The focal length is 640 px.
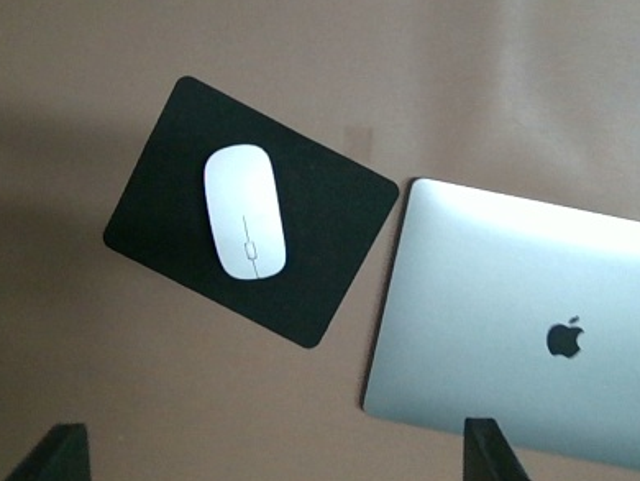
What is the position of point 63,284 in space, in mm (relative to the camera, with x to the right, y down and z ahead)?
(-222, 38, 553)

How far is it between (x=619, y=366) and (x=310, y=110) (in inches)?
13.25

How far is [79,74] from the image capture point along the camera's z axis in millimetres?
517

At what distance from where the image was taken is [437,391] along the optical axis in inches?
21.73

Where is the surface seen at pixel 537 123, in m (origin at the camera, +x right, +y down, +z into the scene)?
(0.177, -0.095, 0.512)

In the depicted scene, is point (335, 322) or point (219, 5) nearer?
point (219, 5)

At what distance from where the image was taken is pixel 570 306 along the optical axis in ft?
1.749

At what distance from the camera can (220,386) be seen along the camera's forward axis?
0.565m

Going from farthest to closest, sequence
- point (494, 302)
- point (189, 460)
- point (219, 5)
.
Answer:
1. point (189, 460)
2. point (494, 302)
3. point (219, 5)

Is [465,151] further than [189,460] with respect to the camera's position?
No

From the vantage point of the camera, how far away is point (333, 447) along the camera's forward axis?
57.2 cm

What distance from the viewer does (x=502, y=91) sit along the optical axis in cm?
50.8

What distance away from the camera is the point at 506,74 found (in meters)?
0.505

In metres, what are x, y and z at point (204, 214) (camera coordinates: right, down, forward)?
(-0.097, -0.023, 0.536)

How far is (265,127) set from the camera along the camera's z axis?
0.519m

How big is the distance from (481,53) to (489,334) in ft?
0.762

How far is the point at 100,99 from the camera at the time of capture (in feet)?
1.708

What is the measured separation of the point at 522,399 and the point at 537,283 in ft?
0.335

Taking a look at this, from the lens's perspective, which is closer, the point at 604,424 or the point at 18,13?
the point at 18,13

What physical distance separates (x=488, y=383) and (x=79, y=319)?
1.168 ft

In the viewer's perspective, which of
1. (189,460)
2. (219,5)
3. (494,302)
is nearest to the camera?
(219,5)

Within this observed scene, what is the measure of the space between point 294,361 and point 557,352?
222 mm

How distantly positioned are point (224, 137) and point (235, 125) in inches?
0.53
